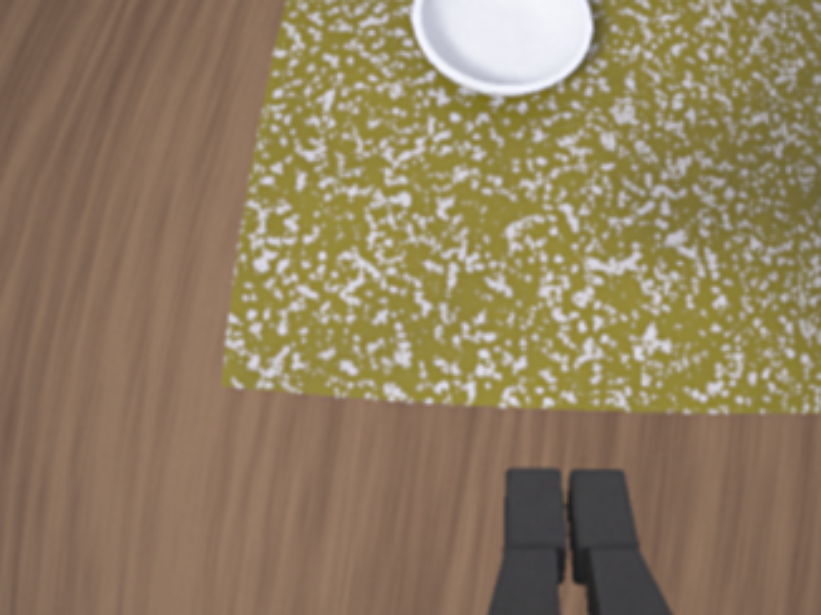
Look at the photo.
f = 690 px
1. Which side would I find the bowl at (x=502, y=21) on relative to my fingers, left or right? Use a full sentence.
Relative to my fingers, the bowl at (x=502, y=21) is on my left.
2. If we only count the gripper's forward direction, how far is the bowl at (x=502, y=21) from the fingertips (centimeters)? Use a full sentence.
The along-axis distance from the fingertips to the bowl at (x=502, y=21) works out to 24.8 centimeters.
